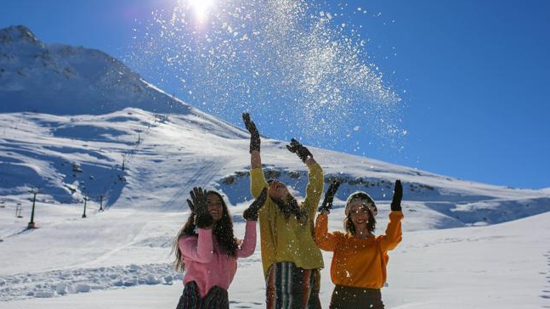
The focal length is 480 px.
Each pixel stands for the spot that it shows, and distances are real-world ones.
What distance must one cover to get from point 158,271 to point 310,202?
10.8m

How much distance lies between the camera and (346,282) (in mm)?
4504

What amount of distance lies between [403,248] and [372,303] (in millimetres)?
17729

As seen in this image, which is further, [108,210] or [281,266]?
[108,210]

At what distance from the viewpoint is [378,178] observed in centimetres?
7975

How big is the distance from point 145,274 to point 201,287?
1049 centimetres

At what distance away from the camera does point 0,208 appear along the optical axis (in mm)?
53357

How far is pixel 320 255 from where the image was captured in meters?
4.68

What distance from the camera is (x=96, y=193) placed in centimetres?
7350

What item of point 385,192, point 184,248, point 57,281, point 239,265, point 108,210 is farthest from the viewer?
point 385,192

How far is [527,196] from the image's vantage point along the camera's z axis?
75.6 metres

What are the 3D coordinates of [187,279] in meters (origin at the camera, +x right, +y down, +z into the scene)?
(-0.75, 1.07, 4.18)

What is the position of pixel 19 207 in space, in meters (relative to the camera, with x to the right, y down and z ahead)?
(-28.26, 5.87, 54.08)

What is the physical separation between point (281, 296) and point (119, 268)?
40.0ft

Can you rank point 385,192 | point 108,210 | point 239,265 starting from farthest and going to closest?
point 385,192 → point 108,210 → point 239,265

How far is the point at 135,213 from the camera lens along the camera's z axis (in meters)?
52.5

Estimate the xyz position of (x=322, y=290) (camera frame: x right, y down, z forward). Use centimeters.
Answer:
(94, 268, 954)

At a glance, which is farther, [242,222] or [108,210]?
[108,210]

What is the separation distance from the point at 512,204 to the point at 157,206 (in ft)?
159

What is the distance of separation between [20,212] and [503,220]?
53.9 m

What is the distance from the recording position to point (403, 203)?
6014 centimetres

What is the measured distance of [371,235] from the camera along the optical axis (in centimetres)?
470
